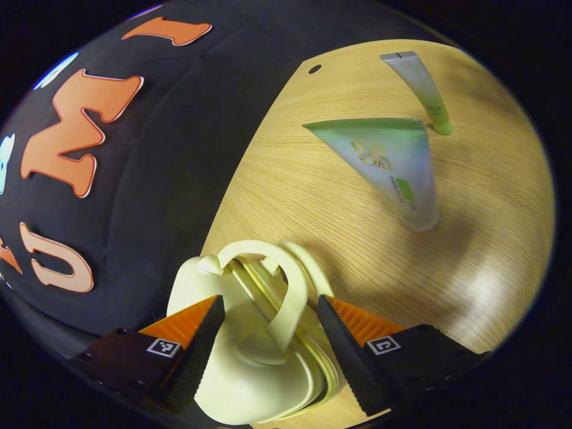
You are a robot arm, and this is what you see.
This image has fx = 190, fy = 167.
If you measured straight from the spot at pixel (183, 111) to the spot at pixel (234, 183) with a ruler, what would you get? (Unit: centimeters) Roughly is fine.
roughly 29 centimeters

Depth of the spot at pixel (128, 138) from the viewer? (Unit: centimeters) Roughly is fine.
roughly 32 centimeters

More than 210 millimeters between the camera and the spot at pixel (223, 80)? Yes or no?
yes

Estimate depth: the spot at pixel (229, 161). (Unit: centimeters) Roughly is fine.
roughly 55 centimeters

